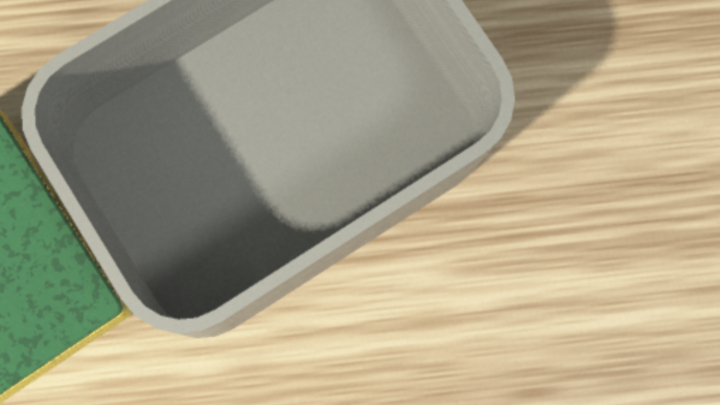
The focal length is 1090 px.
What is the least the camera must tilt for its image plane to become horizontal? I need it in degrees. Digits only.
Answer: 9
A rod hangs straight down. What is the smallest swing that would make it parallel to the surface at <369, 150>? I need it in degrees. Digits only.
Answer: 90
